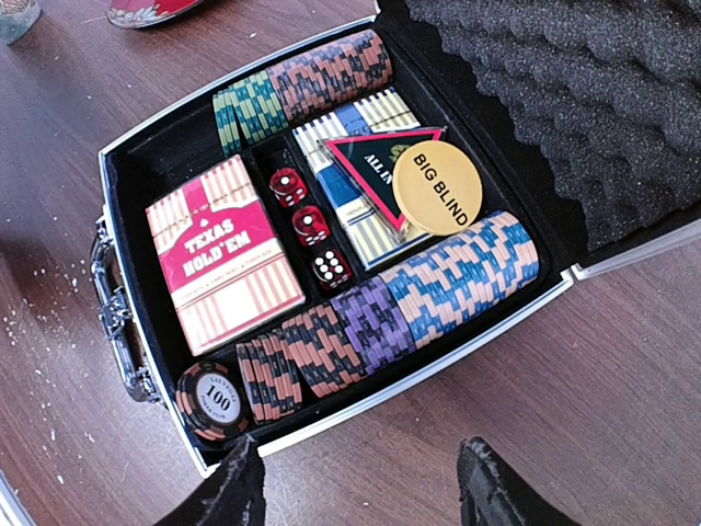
After a quarter turn counterclockwise, is the yellow BIG BLIND disc below or above the briefcase handle?
Answer: Above
If the briefcase handle were knocked straight sideways toward the closer of the photo's left and right edges, which edge would it head for, right or left?
Answer: Left
